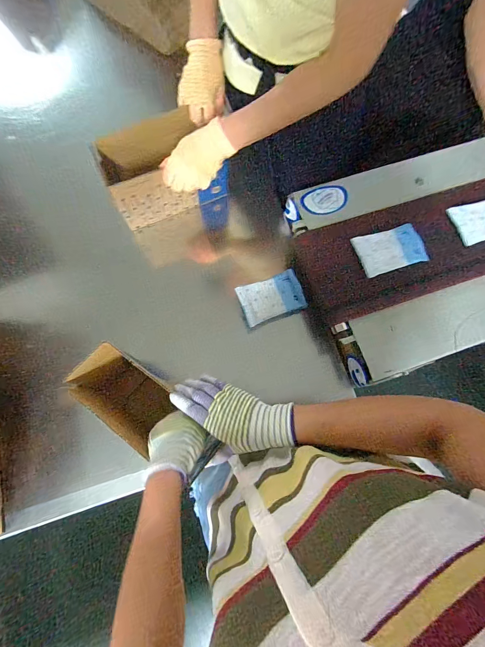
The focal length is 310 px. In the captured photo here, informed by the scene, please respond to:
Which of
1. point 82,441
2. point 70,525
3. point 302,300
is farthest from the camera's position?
point 70,525

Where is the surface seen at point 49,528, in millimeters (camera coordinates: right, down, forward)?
(-1027, 1089, 1580)

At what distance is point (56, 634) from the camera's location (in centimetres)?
132.4

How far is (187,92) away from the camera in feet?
1.951

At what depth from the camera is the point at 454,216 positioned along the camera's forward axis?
642mm

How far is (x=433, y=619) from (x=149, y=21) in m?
1.121

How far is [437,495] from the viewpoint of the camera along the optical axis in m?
0.225

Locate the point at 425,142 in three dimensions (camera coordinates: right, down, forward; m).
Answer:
(0.451, -0.445, 0.787)

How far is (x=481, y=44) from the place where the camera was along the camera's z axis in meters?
0.730

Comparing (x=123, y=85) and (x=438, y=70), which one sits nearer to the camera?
(x=438, y=70)

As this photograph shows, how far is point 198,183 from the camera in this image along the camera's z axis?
0.564m

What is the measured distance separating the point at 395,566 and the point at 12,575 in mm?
1970

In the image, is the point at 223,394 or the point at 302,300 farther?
the point at 302,300

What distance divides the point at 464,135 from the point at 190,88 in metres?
0.643

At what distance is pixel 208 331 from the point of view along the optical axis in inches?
46.23

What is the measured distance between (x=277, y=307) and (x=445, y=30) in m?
0.791

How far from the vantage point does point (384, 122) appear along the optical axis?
2.700 ft

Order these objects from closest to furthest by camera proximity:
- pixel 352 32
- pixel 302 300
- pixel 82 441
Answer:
pixel 352 32 → pixel 302 300 → pixel 82 441

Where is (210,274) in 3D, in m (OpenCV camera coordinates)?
(-0.119, -0.174, 1.136)

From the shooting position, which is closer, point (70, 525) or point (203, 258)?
point (203, 258)

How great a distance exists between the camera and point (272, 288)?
642 millimetres

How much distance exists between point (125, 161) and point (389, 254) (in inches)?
21.61

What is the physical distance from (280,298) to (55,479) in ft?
2.355
